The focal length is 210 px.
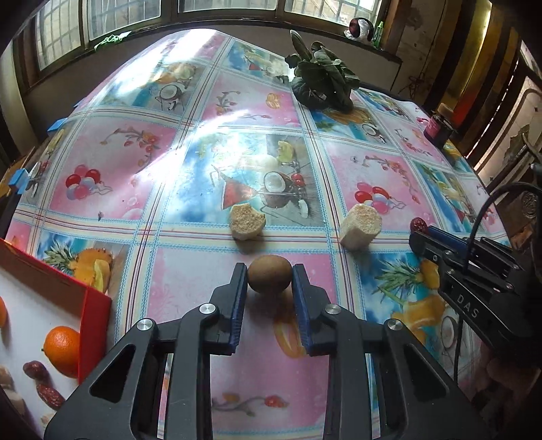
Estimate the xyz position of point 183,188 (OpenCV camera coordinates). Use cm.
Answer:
(-7.4, -2.9, 16.8)

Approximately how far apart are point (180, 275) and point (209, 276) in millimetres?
20

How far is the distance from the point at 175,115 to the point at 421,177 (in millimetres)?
332

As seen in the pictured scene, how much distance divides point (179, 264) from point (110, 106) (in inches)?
8.89

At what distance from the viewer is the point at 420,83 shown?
0.88 metres

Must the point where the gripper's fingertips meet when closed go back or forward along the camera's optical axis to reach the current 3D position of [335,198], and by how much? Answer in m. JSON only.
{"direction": "forward", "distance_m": 0.050}

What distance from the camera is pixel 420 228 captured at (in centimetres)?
15.7

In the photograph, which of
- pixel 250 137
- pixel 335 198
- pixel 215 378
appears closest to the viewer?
pixel 215 378

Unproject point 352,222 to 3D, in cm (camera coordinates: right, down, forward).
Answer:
(5.9, 0.1, 13.8)

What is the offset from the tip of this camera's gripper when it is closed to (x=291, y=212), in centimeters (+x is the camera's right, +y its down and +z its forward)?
(1.8, -4.2, 3.5)

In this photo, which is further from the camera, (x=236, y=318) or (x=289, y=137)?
(x=289, y=137)

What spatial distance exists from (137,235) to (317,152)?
0.19m

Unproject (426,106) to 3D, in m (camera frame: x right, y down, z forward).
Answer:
(1.065, -0.773, 0.939)

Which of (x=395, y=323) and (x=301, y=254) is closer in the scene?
(x=395, y=323)

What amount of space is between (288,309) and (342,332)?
0.06 m

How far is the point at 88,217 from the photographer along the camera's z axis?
5.46 inches

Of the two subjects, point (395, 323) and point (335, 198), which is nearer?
point (395, 323)

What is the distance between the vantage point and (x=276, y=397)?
9.1 centimetres

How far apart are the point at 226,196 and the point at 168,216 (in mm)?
50

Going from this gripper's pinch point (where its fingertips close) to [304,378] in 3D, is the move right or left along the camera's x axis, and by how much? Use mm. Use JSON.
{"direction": "right", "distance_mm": 22}

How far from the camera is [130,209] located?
0.15m

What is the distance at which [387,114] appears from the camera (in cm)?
33.9

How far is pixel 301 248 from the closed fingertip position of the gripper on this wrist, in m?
0.03

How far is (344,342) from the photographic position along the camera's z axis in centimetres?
6.0

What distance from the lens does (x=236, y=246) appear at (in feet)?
0.47

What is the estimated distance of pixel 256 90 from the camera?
28.3cm

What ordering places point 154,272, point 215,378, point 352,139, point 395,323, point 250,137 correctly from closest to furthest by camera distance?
point 395,323 → point 215,378 → point 154,272 → point 250,137 → point 352,139
